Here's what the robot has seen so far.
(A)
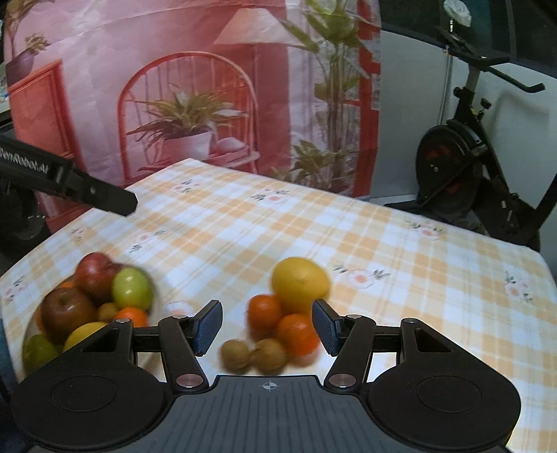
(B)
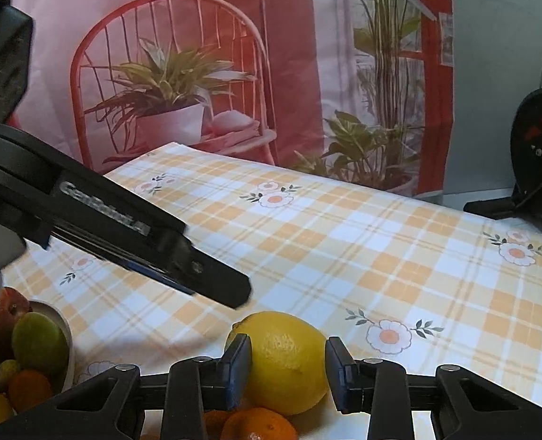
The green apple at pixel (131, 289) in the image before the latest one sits 23.4 centimeters from the camera.
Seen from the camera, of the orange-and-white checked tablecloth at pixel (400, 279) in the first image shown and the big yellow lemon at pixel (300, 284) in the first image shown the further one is the orange-and-white checked tablecloth.
